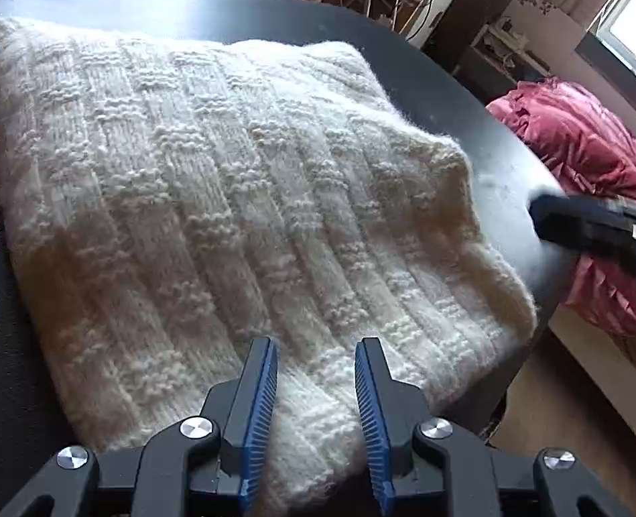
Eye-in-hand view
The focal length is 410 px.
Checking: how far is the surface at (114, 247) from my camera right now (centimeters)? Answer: 11.7 cm.
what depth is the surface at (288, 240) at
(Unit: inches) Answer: 5.9 in.
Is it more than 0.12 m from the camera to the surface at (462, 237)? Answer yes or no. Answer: Yes.
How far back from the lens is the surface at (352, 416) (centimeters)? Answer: 12.8 cm.
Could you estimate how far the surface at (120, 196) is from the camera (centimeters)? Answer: 12.0 cm.
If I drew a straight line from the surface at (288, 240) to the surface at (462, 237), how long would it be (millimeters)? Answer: 99 mm.
